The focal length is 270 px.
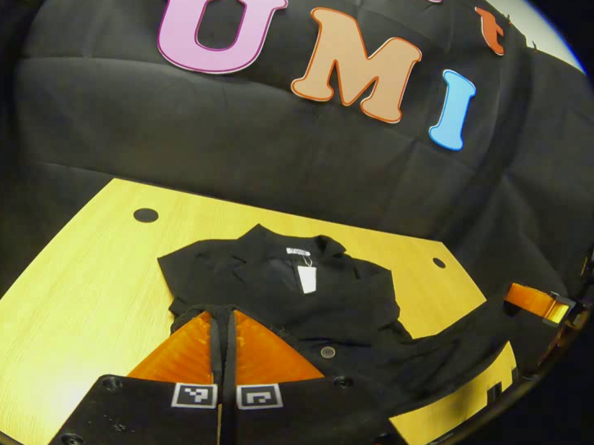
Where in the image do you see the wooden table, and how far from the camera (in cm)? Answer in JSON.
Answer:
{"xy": [71, 313], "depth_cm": 21.6}

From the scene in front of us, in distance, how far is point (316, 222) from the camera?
71.3 cm

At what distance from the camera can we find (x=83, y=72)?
369mm

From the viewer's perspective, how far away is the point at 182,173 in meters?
0.62

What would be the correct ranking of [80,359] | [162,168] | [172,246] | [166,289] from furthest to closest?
[162,168], [172,246], [166,289], [80,359]

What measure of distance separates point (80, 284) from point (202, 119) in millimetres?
494

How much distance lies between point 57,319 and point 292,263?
1.371ft

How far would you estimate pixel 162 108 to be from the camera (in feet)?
1.65

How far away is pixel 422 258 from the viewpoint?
2.390 feet

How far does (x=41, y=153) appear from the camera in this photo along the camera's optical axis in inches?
17.73

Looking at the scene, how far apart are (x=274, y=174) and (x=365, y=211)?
335 mm

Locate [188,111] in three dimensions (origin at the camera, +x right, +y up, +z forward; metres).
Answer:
(-0.246, 0.303, 0.527)

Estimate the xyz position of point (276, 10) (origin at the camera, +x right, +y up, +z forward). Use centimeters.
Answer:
(0.0, 54.7, 40.8)

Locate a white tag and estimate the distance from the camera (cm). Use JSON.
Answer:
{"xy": [306, 278], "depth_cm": 47.8}

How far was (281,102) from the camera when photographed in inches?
22.36

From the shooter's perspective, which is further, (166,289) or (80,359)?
(166,289)

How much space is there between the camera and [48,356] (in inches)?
5.95

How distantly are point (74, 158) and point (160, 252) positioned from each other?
46.5cm

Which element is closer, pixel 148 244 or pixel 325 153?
pixel 148 244
